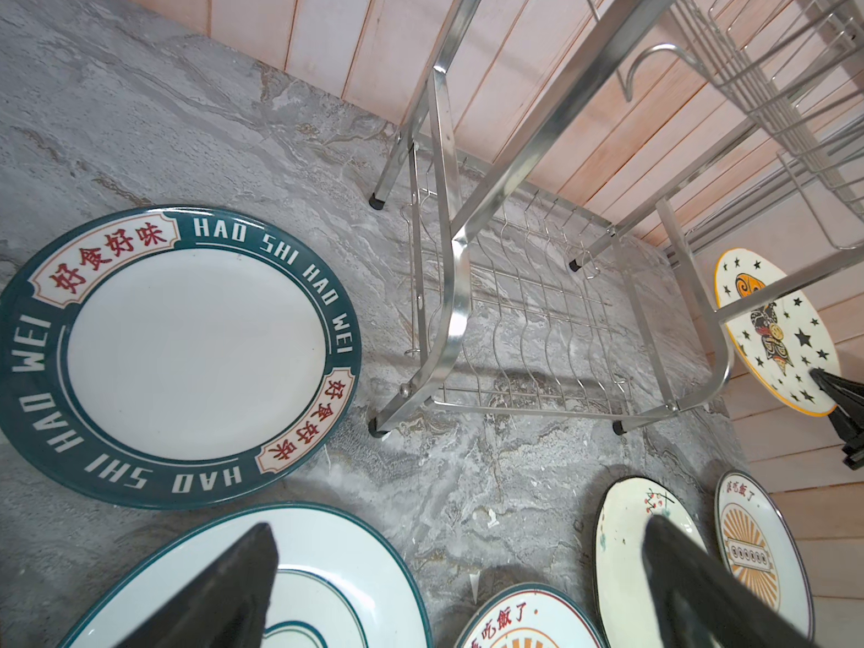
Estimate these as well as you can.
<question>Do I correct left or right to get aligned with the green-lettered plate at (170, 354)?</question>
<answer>Looks like left.</answer>
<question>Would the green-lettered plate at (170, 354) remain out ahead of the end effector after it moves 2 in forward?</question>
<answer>yes</answer>
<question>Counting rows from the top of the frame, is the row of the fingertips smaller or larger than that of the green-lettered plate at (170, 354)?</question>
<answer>The row number is larger for the fingertips.</answer>
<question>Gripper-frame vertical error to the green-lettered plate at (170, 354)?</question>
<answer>The gripper should go 1.5 in down.</answer>
